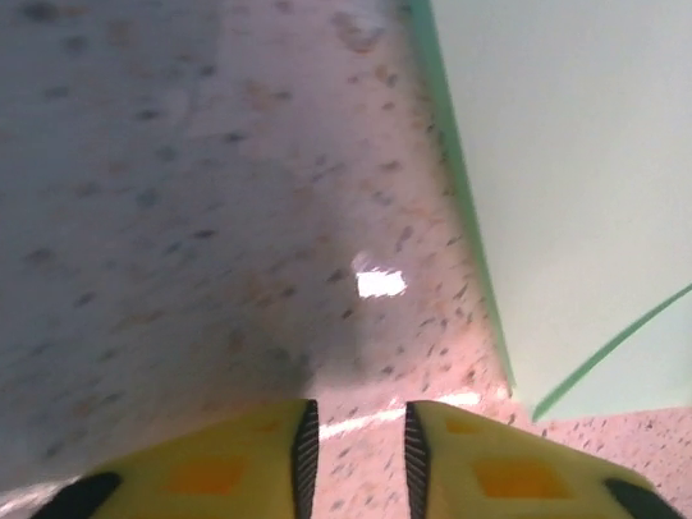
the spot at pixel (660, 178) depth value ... 0.112 m
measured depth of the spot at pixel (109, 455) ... 0.084 m
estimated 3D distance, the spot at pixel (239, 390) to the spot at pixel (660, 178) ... 0.103 m
